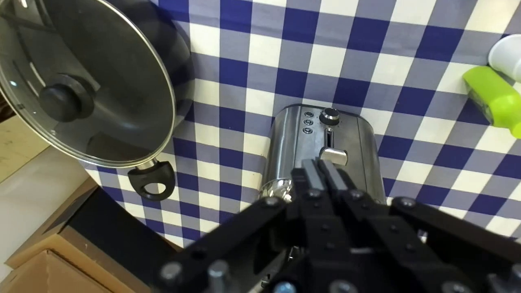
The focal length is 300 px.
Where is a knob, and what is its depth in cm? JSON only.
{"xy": [329, 116], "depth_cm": 40.0}
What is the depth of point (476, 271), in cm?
10.1
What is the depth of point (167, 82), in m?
0.352
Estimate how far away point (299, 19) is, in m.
0.395
